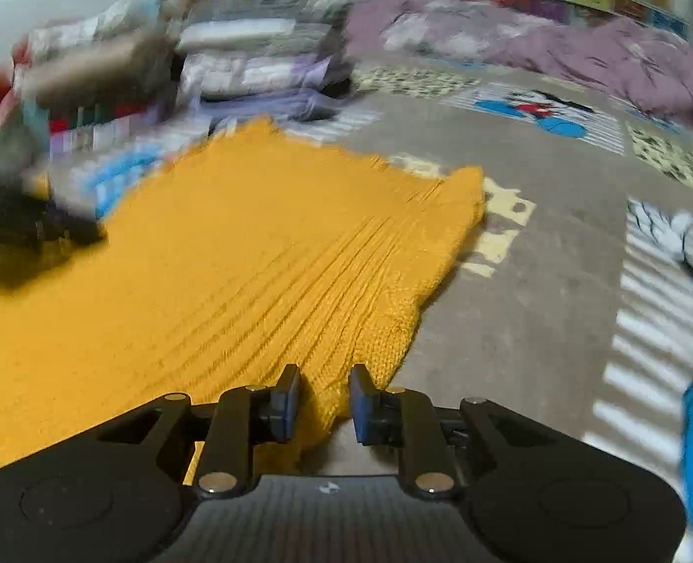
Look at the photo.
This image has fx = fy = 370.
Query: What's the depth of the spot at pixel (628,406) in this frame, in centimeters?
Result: It's roughly 12.9 centimeters from the lens.
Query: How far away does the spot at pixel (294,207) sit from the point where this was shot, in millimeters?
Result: Somewhere near 251 millimeters.
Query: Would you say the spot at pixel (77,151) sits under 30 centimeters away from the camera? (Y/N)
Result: N
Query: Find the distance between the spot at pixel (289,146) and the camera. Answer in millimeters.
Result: About 333 millimeters from the camera.
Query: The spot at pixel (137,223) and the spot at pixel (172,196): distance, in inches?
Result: ~1.6 inches
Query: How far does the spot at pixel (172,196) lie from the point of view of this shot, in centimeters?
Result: Depth: 28.0 centimeters.
